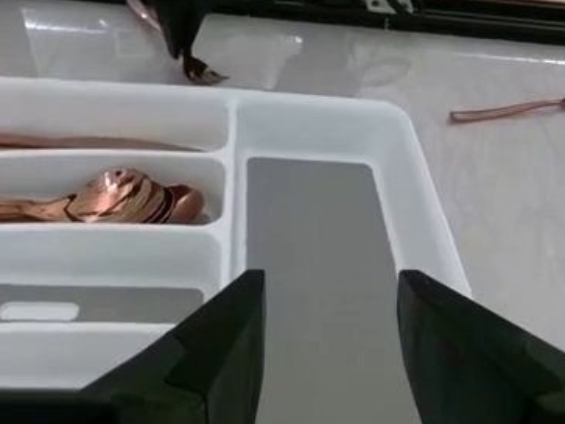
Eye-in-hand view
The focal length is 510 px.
From the lens, pixel x=273, y=139 is about 37 centimetres away.
The distance from pixel x=478, y=374 to pixel x=210, y=278 is 22 centimetres.
Along the camera's viewing axis, pixel x=210, y=278 is 28 centimetres out.
In the real scene, pixel x=369, y=243 and pixel x=273, y=139 are separated by 11 centimetres, point to point.
The Euclidean distance from pixel x=329, y=320 to pixel x=176, y=164 measures 13 centimetres.
